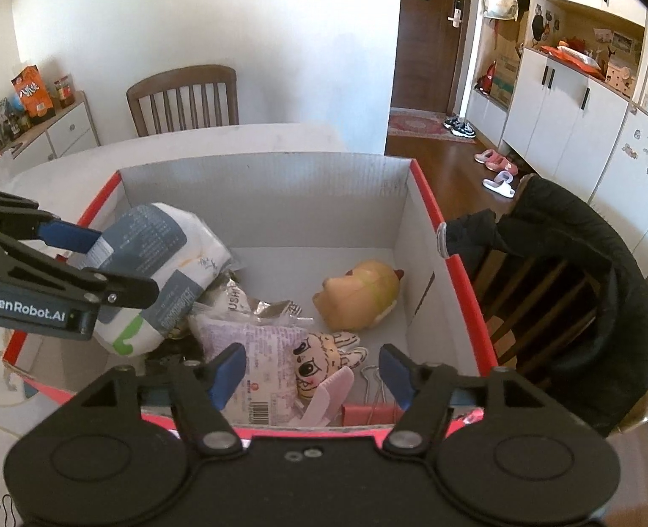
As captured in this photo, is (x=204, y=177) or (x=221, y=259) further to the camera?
(x=204, y=177)

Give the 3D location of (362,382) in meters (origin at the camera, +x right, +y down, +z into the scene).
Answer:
(0.030, 0.090, 0.229)

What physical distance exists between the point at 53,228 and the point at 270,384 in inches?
7.02

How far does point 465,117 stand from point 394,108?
68.9 centimetres

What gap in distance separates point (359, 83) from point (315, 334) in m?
1.156

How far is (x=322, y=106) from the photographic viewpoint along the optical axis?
1153mm

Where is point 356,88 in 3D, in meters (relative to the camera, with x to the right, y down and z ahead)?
(0.132, -0.689, 1.104)

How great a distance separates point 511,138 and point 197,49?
2.134 metres

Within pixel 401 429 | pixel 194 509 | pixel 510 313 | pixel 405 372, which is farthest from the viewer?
pixel 510 313

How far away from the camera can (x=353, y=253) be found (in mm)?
323

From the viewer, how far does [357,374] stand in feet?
0.762

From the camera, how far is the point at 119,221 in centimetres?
19.9

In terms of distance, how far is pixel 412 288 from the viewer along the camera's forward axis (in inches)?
9.92

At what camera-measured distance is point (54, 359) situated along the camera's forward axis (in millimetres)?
156

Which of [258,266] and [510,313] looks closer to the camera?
[258,266]

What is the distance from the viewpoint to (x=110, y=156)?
504 mm

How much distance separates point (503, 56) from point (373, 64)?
1.702 m

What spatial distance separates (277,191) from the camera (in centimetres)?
27.8

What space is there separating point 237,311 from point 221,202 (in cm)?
11.8

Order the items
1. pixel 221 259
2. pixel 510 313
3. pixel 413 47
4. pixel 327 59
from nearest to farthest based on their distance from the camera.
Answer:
1. pixel 221 259
2. pixel 510 313
3. pixel 327 59
4. pixel 413 47

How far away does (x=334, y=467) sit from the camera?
4.8 cm

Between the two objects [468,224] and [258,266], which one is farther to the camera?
[468,224]

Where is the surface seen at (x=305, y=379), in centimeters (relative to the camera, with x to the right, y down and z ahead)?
(-1.2, 7.7, 20.0)
